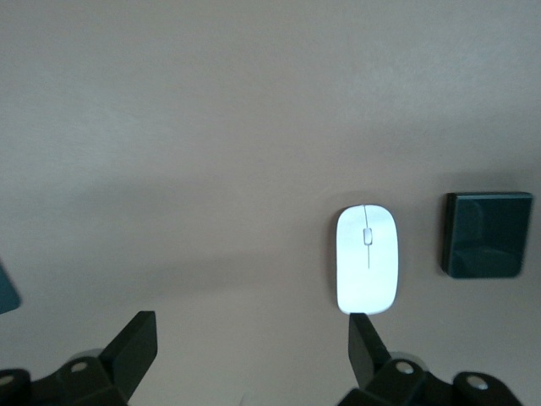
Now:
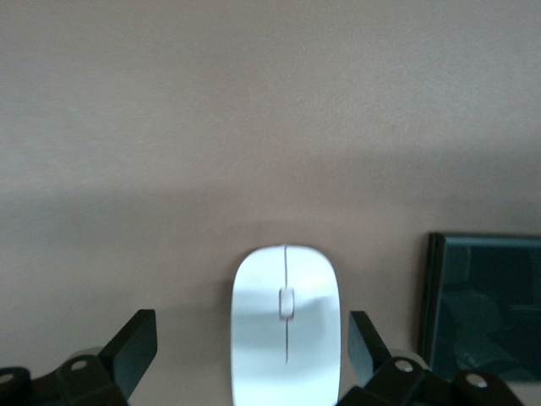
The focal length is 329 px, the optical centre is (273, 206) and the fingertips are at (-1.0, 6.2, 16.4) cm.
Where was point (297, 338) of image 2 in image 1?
[375, 255]
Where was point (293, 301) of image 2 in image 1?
[371, 235]
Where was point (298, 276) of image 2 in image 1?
[374, 221]
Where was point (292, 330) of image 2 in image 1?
[372, 250]
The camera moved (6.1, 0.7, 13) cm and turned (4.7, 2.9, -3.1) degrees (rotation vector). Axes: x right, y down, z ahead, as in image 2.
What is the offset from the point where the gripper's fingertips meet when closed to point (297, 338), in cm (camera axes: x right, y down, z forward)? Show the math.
Match in image 1: (375, 255)
Lens distortion: small
Corrected for the turn = (375, 255) rotated by (-4.7, -2.9, 3.1) degrees = (355, 287)
Shift in x = 355 - 297 = 58 px
Pixels from centre = 355 - 273 = 82 px
Depth = (focal length * move right - pixels from centre * move ahead) / shift = (329 * 6.1 - 82 * 13) / 58 = (2006.9 - 1066) / 58 = 940.9 / 58 = 16.2 cm
Right of the camera = (x - centre x) * depth / focal length = (297 - 273) * 16.2 / 329 = 1.2 cm
Down from the camera = (y - centre y) * depth / focal length = (338 - 206) * 16.2 / 329 = 6.5 cm
From the fingertips = (right, down, depth) - fingertips = (1.2, 6.5, 16.2) - (-1.0, 6.2, 16.4) = (2.2, 0.3, -0.2) cm
Would closing now pinch that exact spot? maybe
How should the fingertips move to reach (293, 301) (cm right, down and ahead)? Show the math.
Match in image 1: (371, 235)
Lens distortion: small
Corrected for the turn = (371, 235) rotated by (-4.7, -2.9, 3.1) degrees = (352, 267)
Shift in x = 352 - 293 = 59 px
Pixels from centre = 352 - 273 = 79 px
Depth = (focal length * move right - pixels from centre * move ahead) / shift = (329 * 6.1 - 79 * 13) / 59 = (2006.9 - 1027) / 59 = 979.9 / 59 = 16.6 cm
Right of the camera = (x - centre x) * depth / focal length = (293 - 273) * 16.6 / 329 = 1.0 cm
Down from the camera = (y - centre y) * depth / focal length = (301 - 206) * 16.6 / 329 = 4.8 cm
From the fingertips = (right, down, depth) - fingertips = (1.0, 4.8, 16.6) - (-1.0, 6.2, 16.4) = (2.0, -1.4, 0.2) cm
Would closing now pinch that exact spot? maybe
